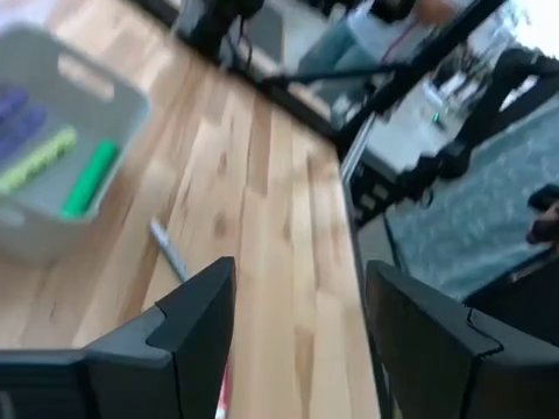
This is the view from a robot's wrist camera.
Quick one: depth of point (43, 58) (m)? 0.37
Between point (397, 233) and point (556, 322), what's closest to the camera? point (556, 322)
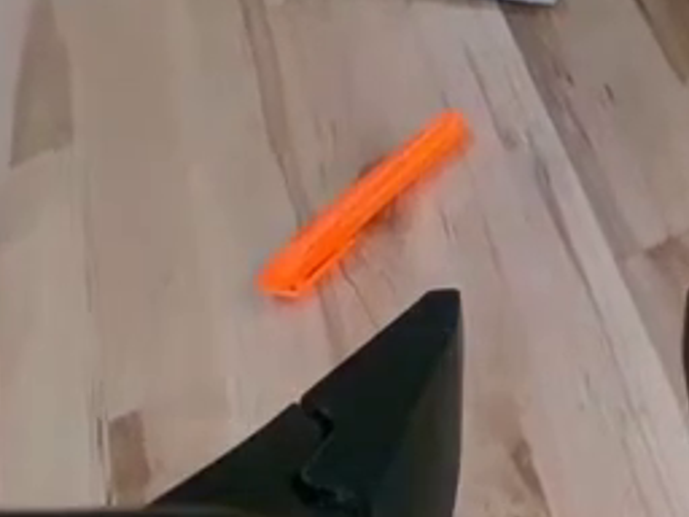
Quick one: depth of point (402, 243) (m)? 0.29
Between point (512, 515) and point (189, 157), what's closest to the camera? point (512, 515)
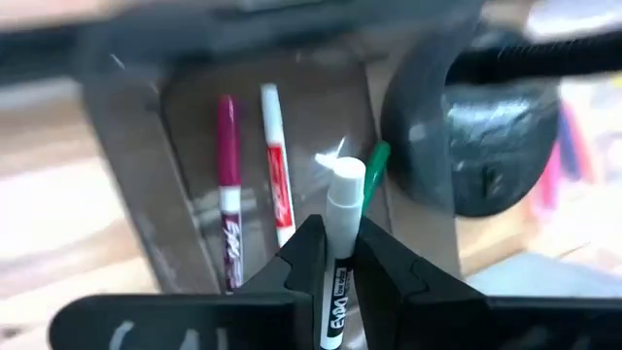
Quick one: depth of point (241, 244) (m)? 0.17
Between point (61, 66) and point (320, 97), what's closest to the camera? point (61, 66)
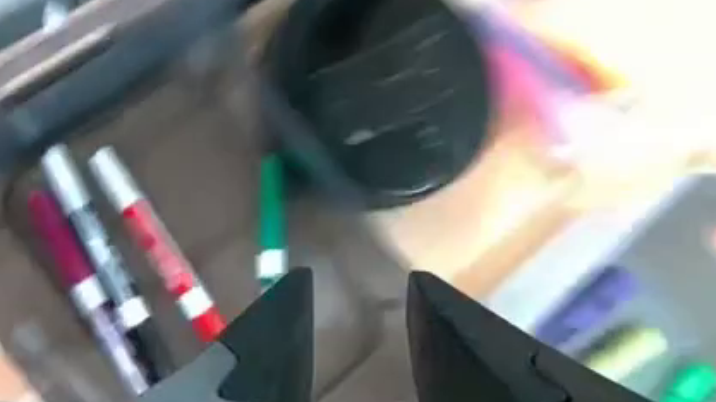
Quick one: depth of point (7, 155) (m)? 0.24
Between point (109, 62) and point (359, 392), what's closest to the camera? point (109, 62)
